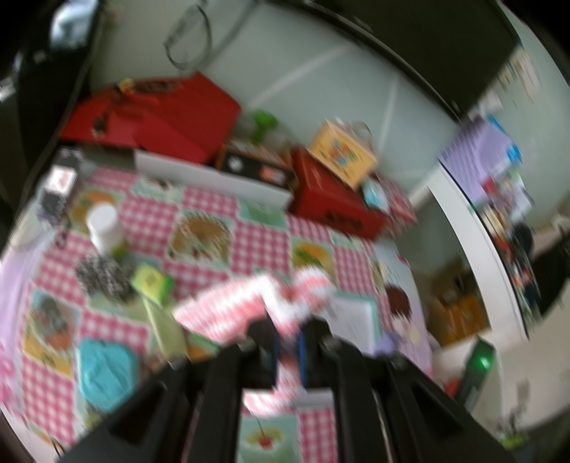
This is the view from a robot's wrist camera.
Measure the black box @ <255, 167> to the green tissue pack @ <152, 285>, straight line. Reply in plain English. Around 33.9 centimetres.
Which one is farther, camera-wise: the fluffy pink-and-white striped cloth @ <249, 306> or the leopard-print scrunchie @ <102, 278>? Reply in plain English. I think the leopard-print scrunchie.
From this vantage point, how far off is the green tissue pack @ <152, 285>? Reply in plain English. Close to 28.7 centimetres.
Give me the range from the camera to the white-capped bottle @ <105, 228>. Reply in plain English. About 22.3 centimetres.
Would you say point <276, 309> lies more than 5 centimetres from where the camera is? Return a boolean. True
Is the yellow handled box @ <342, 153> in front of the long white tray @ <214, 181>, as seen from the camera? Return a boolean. False
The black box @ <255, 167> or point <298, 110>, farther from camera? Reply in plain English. I'd go with point <298, 110>.
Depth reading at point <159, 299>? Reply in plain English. Roughly 28.2 centimetres.
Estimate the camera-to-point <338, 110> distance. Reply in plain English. Looks like 62.4 centimetres.
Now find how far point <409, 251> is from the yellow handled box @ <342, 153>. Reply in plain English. Roughly 102.3 centimetres in a straight line.
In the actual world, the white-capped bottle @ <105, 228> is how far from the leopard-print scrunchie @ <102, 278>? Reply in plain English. 8.5 centimetres or so.
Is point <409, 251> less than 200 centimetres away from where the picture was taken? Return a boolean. True
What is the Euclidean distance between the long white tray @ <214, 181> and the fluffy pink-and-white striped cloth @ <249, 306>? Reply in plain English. 44.6 centimetres or so.
